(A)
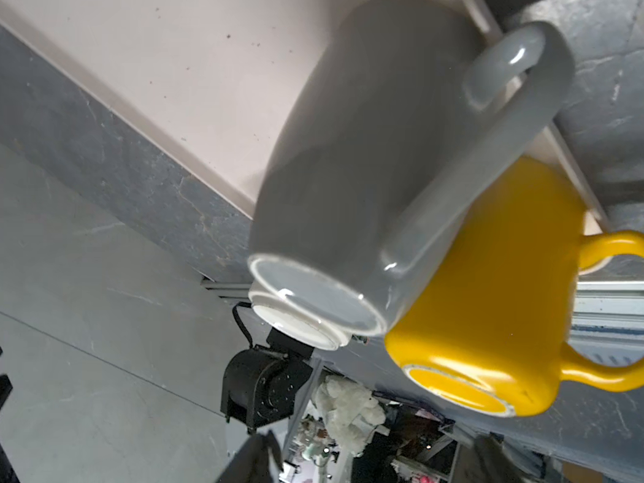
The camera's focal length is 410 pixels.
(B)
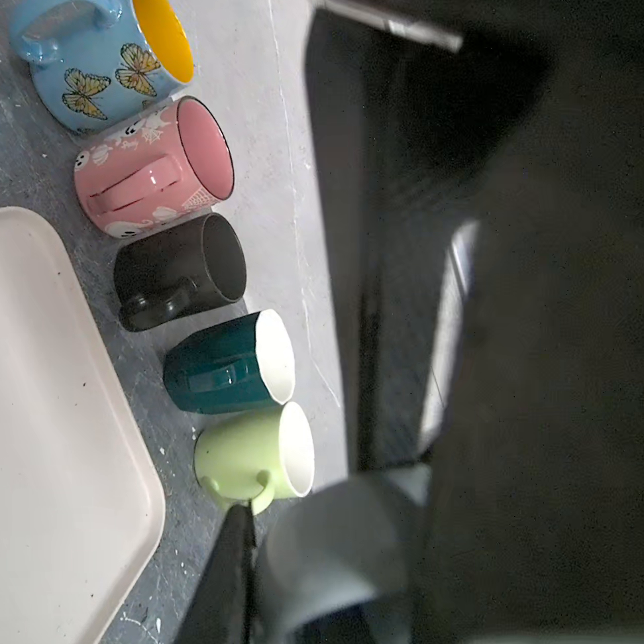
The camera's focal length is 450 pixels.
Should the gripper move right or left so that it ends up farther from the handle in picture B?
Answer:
right
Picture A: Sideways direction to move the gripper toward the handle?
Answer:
right
